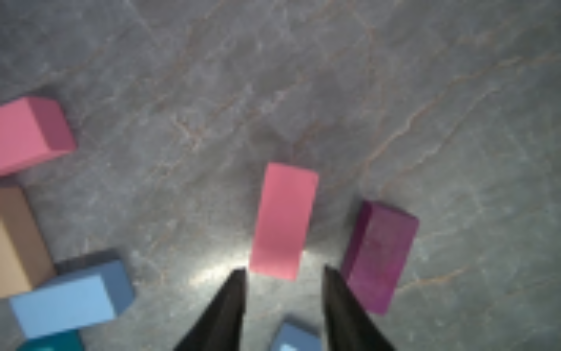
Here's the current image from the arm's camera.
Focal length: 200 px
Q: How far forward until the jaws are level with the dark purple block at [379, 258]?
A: About 1.9 cm.
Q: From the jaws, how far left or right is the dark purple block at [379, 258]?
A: 5.6 cm to the right.
